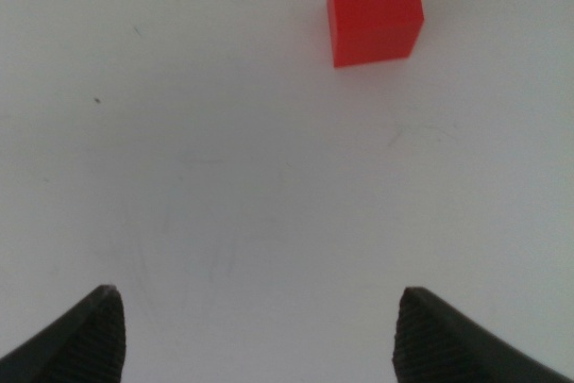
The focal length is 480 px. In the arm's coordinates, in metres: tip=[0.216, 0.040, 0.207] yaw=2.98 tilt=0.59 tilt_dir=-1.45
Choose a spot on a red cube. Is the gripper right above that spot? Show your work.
Red cube: pixel (374, 30)
Going straight down, the gripper lands at: (301, 301)
Offset right in the picture ≈ 0.049 m
Offset up in the picture ≈ 0.156 m
Picture right, in the arm's axes = (cos(yaw), sin(yaw)) = (cos(2.98), sin(2.98)) = (-0.987, 0.161)
Picture up, in the arm's axes = (-sin(yaw), cos(yaw)) = (-0.161, -0.987)
Move = offset right * picture right + offset up * picture up = 0.049 * (-0.987, 0.161) + 0.156 * (-0.161, -0.987) = (-0.073, -0.146) m
New position = tip + move = (0.216, 0.040) + (-0.073, -0.146) = (0.143, -0.106) m
Distance to move = sqrt((-0.073)^2 + (-0.146)^2) = 0.163 m
Lined up (within 0.02 m)? 0.163 >= 0.02, so no
